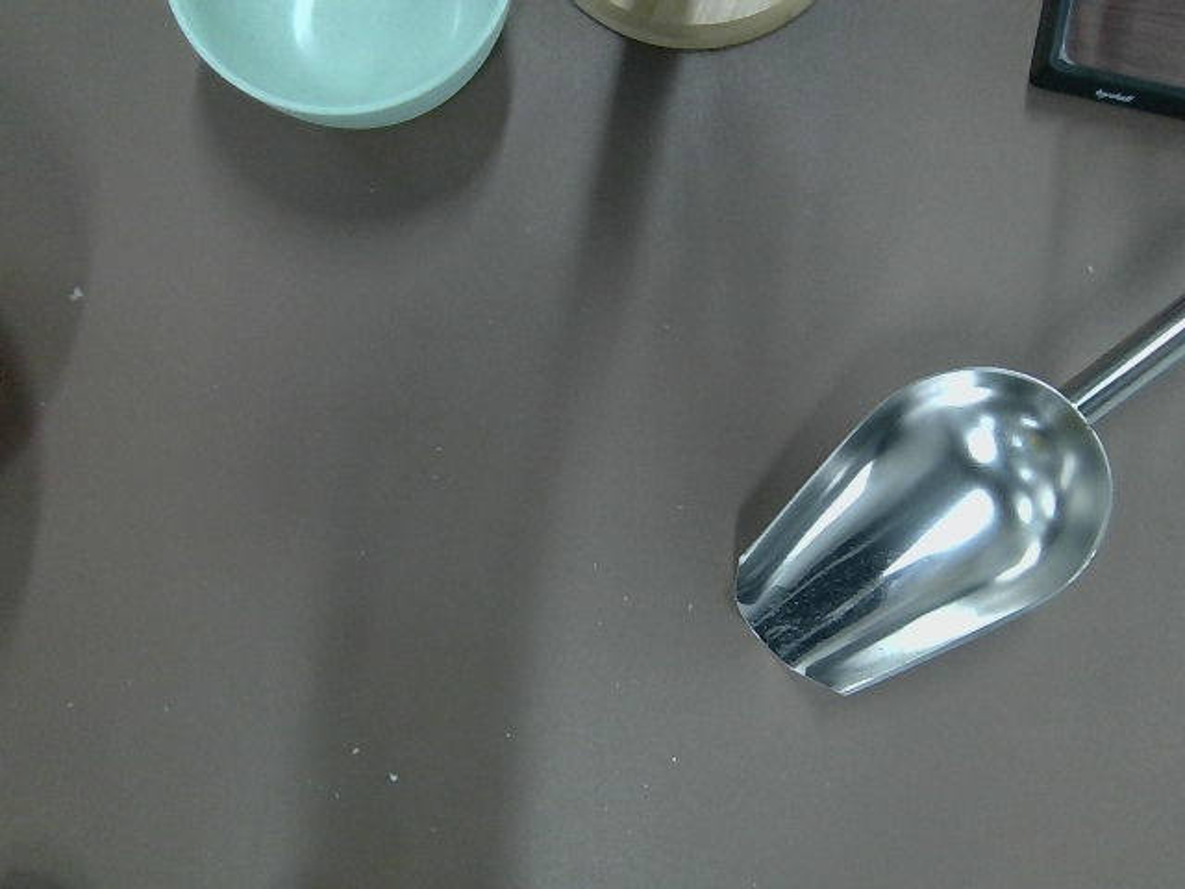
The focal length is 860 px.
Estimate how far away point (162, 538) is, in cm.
36.4
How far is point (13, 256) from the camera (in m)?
0.37
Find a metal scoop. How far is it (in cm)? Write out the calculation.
Position in the image: (960, 508)
Opposite edges: (925, 379), (1035, 604)
Apparent span = sqrt((1035 - 925)**2 + (604 - 379)**2) = 250 px
Actual span ~ 9.9 cm
Distance from the camera = focal length * actual span / apparent span = 860 * 9.9 / 250 = 34.1 cm
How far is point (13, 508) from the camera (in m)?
0.36
